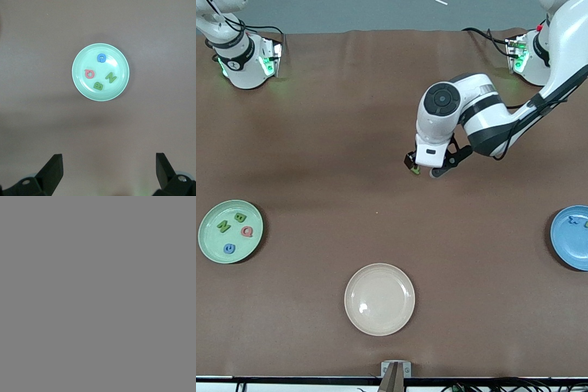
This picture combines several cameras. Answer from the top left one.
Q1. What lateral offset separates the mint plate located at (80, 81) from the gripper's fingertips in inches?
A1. left by 5.0 in

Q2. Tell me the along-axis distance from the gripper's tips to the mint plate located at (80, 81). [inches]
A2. approximately 16.2 in

